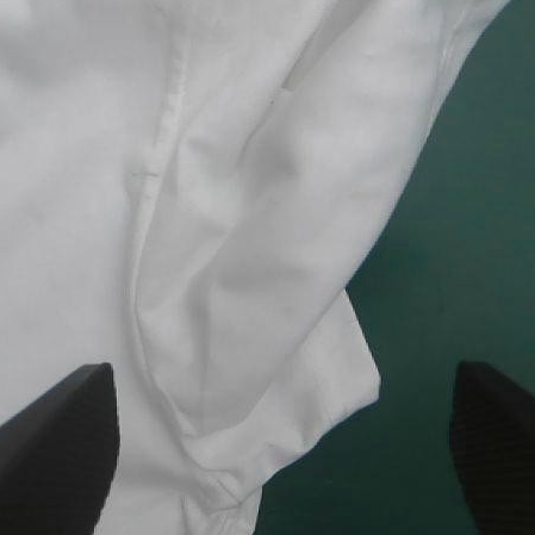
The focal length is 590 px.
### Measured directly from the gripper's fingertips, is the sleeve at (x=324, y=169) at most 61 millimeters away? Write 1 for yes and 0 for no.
0

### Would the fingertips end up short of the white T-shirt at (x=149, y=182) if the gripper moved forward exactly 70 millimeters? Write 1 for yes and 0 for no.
1

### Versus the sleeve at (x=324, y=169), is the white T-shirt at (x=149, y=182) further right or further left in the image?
left

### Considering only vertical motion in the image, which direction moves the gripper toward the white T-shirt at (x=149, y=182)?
up

